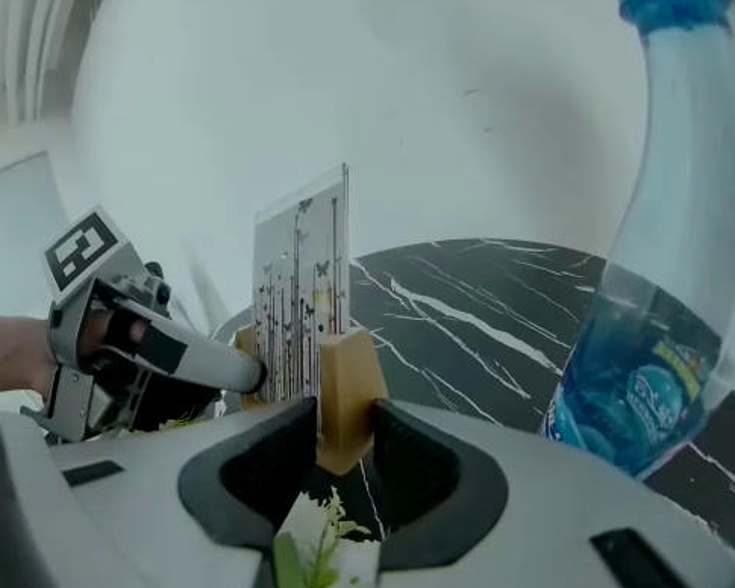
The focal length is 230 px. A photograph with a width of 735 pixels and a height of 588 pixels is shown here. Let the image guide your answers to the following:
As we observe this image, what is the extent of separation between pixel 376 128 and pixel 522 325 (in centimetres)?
44.9

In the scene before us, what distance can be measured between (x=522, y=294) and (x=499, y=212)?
23.6cm

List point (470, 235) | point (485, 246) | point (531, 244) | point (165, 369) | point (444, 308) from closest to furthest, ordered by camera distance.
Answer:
point (165, 369)
point (444, 308)
point (531, 244)
point (485, 246)
point (470, 235)

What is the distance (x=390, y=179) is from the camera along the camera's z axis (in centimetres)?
46.7

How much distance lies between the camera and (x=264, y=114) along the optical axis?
46.4cm

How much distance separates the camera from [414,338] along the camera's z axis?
261mm

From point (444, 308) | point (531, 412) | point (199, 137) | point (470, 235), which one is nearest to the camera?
point (531, 412)

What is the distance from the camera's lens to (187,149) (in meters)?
0.595

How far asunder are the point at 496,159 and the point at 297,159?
1.473ft

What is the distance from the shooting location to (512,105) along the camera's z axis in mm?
309

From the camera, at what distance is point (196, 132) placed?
549 mm

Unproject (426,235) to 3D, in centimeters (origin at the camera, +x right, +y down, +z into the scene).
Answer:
(13.5, -13.2, 50.5)

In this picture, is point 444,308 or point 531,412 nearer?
point 531,412

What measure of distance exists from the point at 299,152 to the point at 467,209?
0.417m

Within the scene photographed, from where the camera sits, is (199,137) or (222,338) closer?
(222,338)

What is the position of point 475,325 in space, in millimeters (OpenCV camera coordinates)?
(123, 35, 251)

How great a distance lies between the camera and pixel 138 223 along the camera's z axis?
3.247 ft

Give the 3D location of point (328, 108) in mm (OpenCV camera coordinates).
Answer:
(-80, -414, 421)

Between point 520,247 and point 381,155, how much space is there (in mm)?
332

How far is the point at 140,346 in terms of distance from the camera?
0.298ft

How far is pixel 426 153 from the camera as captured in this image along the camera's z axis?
0.415m

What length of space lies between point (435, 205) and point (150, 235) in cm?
151.1

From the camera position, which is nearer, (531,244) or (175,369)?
(175,369)
